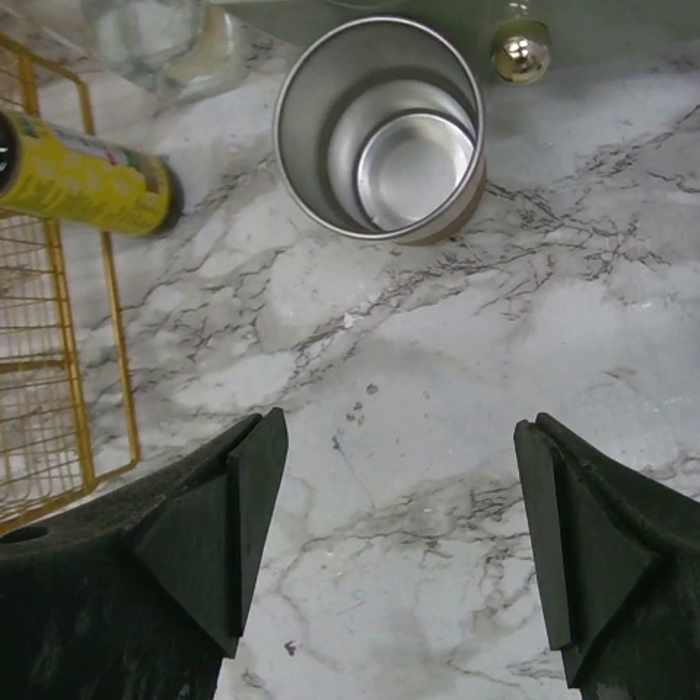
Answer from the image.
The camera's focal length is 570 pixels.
### If I stand where the camera is, which way do I move my hand to go from the small yellow bottle @ [22, 164] to the metal cup, right or left?
Right.

### If a zoomed-in crop is centered on the metal cup and I want it on the small yellow bottle @ [22, 164] instead, which way do I slide the crop, left or right?
Left.

